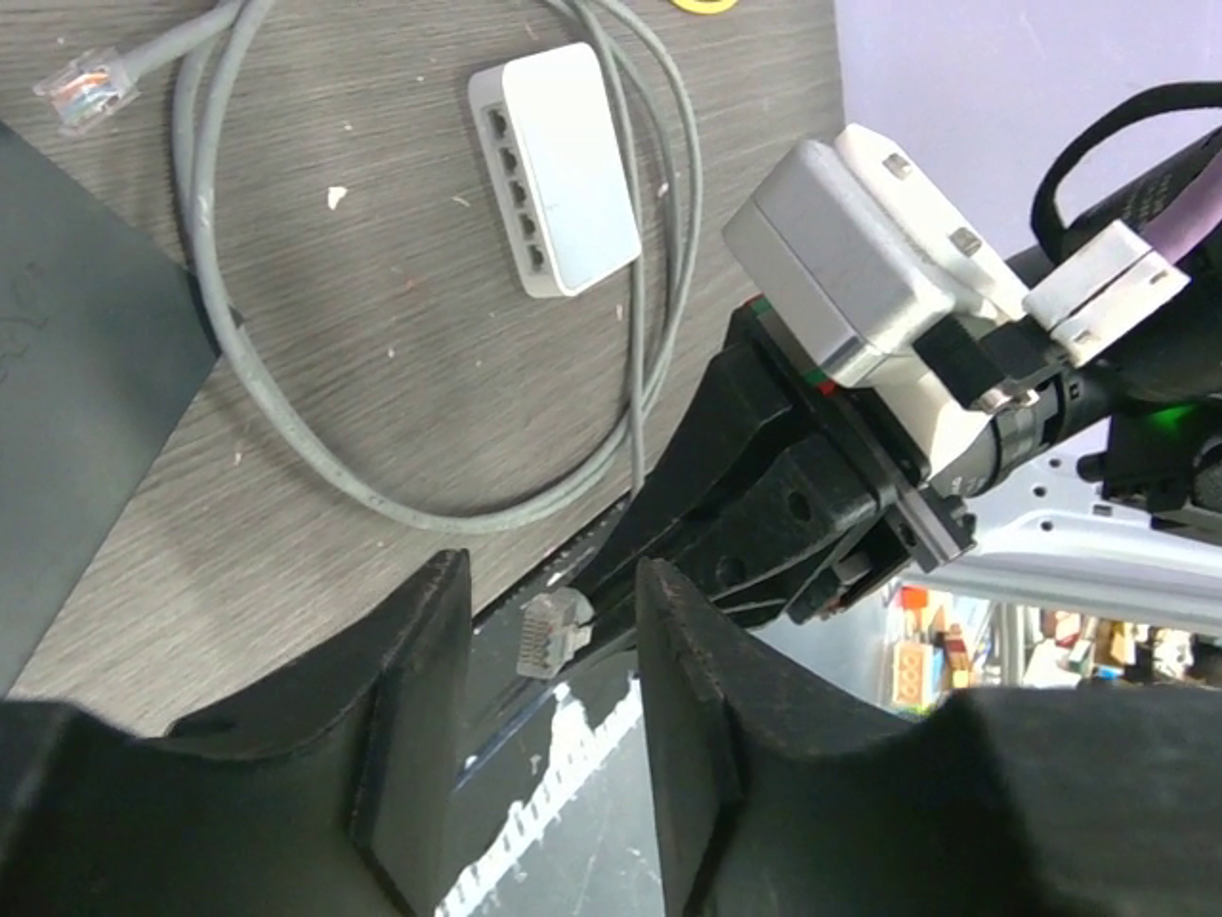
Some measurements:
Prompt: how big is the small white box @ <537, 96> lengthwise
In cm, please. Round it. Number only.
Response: 10

